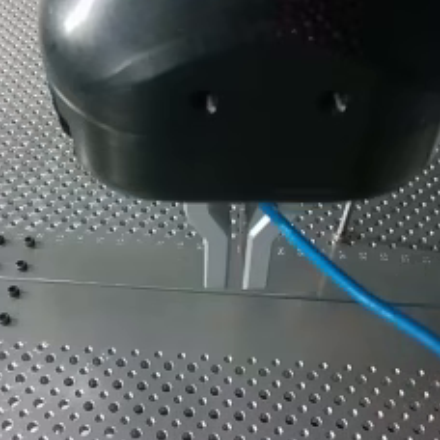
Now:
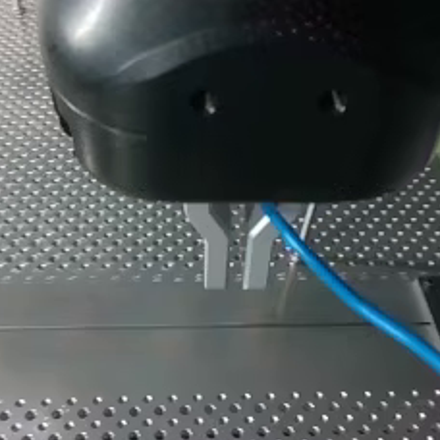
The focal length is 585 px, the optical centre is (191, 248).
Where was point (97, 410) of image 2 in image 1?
[134, 361]
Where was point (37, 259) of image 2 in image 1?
[89, 221]
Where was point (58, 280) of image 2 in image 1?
[108, 242]
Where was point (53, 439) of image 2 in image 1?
[92, 382]
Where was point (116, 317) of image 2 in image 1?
[159, 279]
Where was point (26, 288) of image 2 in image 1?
[77, 246]
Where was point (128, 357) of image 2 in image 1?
[167, 317]
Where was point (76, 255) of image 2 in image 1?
[125, 220]
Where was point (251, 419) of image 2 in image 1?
[280, 383]
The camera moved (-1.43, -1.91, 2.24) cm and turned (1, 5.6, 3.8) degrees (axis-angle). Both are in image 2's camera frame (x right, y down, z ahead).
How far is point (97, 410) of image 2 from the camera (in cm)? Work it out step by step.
Match in image 1: (134, 361)
Lens distortion: small
With the camera's turn undone = (134, 361) rotated by (-1, -5.6, -3.8) degrees = (83, 379)
Shift in y = 379 - 410 = -31 px
Pixels from centre = 379 - 248 = 131 px
Depth = (focal length · move down - pixels from centre · move ahead) / shift = (585 · (-1.91) - 131 · 2.24) / (-31) = (-1117.35 - 293.44) / (-31) = -1410.79 / (-31) = 45.5 cm
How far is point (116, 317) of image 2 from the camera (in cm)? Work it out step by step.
Match in image 1: (159, 279)
Lens distortion: small
With the camera's turn undone = (159, 279) rotated by (-1, -5.6, -3.8) degrees = (104, 294)
Shift in y = 294 - 317 = -23 px
Pixels from centre = 294 - 248 = 46 px
Depth = (focal length · move down - pixels from centre · move ahead) / shift = (585 · (-1.91) - 46 · 2.24) / (-23) = (-1117.35 - 103.04) / (-23) = -1220.39 / (-23) = 53.1 cm
